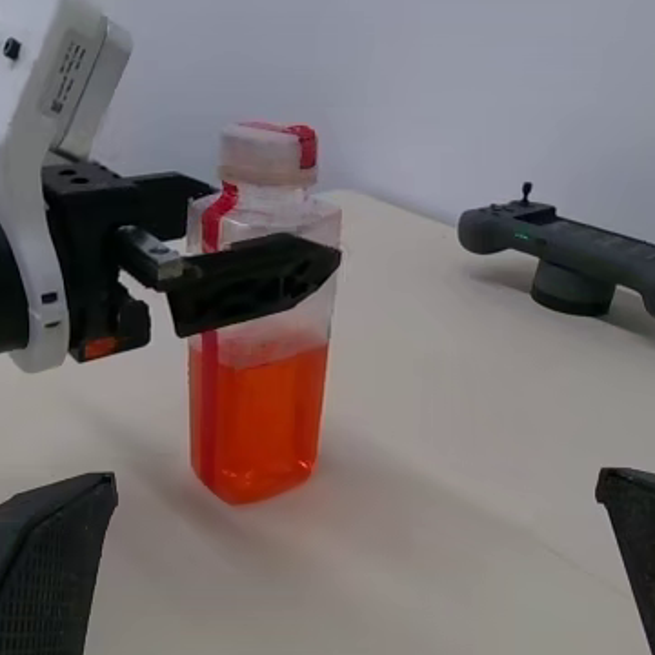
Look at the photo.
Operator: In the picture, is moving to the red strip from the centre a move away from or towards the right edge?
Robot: away from
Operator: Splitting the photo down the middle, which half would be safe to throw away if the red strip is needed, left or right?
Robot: right
